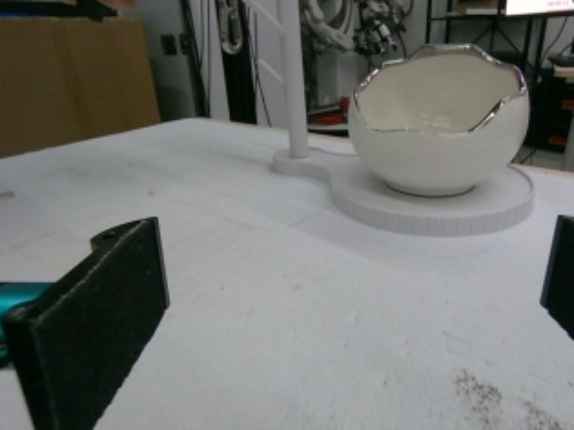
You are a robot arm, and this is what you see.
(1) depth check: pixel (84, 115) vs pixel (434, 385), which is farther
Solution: Pixel (84, 115).
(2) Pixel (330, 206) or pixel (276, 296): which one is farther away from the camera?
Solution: Pixel (330, 206).
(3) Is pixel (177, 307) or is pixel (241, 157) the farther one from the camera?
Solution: Pixel (241, 157).
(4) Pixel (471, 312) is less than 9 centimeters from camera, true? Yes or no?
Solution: No.
